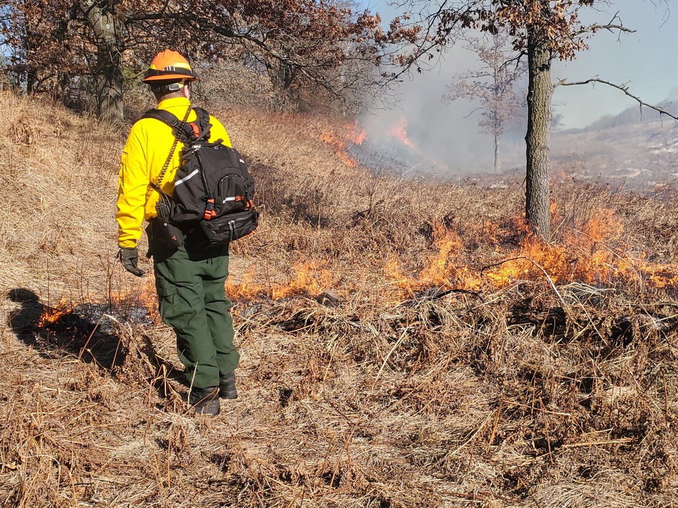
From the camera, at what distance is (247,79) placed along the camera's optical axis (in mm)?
24000

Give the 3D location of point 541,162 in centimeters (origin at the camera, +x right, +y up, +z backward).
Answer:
(293, 132, -761)

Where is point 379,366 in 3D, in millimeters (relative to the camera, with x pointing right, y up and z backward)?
(319, -891, -4152)

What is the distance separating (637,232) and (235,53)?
968 centimetres

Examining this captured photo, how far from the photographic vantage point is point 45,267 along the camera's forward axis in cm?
624

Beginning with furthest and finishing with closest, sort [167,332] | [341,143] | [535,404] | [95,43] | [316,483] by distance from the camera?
1. [341,143]
2. [95,43]
3. [167,332]
4. [535,404]
5. [316,483]

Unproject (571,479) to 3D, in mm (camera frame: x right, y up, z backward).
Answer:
(1254, -1214, -2832)

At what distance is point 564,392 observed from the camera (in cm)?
355

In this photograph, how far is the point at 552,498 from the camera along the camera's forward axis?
105 inches

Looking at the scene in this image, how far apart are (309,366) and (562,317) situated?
2094 mm

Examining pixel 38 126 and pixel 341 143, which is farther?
pixel 341 143

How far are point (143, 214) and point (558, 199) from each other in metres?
8.55

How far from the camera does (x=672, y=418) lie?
3207mm

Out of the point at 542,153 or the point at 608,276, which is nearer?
the point at 608,276

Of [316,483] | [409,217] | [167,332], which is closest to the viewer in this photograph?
[316,483]

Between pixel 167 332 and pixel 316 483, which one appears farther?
pixel 167 332

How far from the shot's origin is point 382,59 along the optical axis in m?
8.60

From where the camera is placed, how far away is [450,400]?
370 centimetres

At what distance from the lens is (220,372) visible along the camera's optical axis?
12.4 feet

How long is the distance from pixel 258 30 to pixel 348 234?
5.19m

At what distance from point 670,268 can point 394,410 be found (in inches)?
164

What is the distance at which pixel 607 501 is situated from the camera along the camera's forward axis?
2.65 meters

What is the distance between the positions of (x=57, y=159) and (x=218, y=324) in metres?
6.75
